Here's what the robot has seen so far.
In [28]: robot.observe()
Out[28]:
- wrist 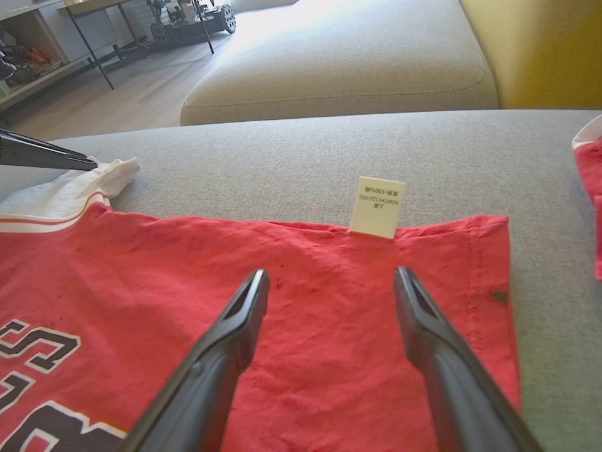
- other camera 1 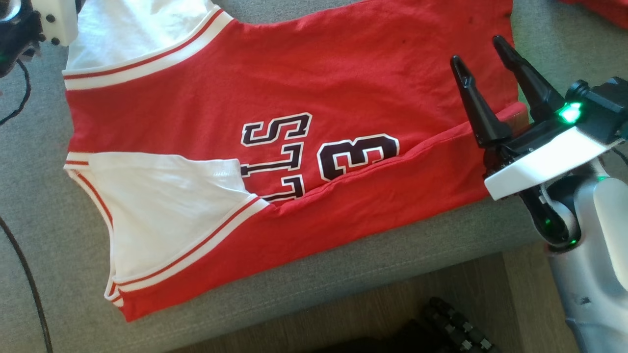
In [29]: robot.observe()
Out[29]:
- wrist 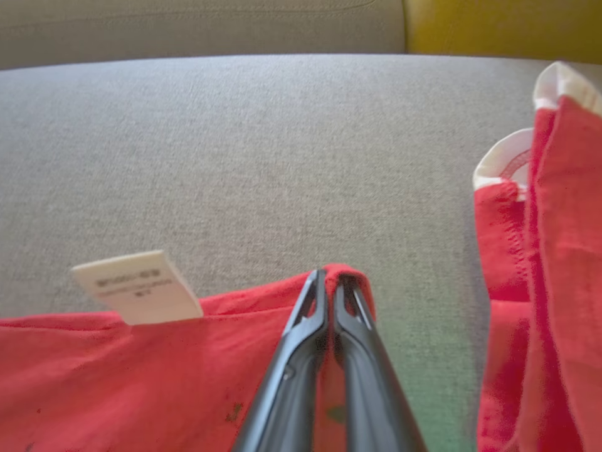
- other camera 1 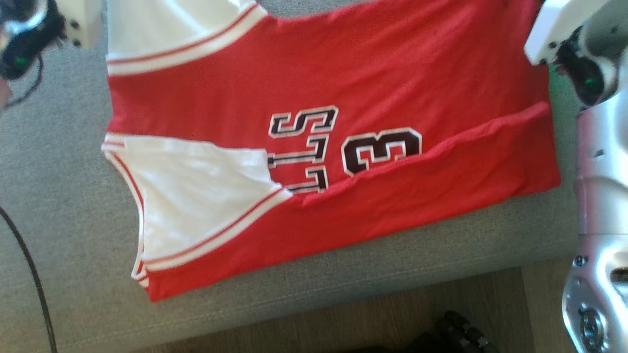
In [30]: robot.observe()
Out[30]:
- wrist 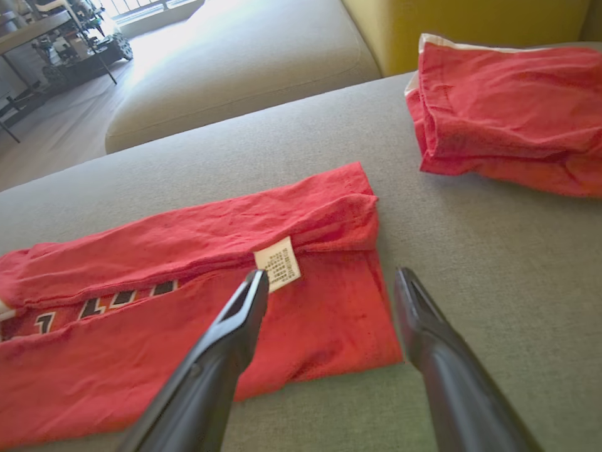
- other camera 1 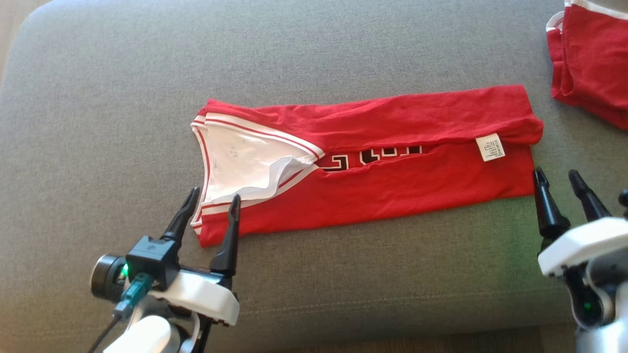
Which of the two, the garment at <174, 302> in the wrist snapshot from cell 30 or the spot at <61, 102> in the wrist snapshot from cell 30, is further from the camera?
the spot at <61, 102> in the wrist snapshot from cell 30
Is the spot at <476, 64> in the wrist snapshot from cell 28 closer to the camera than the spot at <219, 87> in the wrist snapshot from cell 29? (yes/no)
no
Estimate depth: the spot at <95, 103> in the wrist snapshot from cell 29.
~218mm
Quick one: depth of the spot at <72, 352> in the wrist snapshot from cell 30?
~203mm
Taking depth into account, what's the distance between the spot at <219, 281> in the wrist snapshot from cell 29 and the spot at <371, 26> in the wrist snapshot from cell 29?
~365mm
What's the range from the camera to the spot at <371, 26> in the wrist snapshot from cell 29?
~371mm
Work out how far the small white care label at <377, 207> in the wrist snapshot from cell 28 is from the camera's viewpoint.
~171mm
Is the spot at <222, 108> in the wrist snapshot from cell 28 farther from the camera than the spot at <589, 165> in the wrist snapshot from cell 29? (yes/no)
yes
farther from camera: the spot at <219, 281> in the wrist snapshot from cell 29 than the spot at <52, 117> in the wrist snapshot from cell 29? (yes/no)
no
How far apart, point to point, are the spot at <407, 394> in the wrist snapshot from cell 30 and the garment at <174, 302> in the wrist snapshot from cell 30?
~153mm
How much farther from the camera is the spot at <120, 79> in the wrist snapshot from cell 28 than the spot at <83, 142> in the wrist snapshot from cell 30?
577mm
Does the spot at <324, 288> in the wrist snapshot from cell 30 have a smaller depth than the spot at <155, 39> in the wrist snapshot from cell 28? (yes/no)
yes
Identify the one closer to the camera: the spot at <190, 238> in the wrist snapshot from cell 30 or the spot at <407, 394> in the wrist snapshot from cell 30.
the spot at <407, 394> in the wrist snapshot from cell 30
